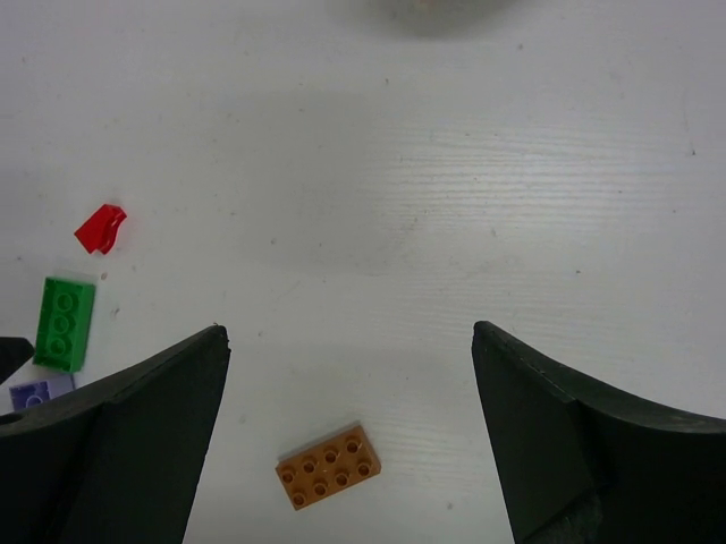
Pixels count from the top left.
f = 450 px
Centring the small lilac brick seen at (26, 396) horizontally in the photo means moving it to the right.
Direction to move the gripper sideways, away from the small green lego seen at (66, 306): right.
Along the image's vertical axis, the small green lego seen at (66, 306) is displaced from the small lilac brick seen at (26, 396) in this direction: up.
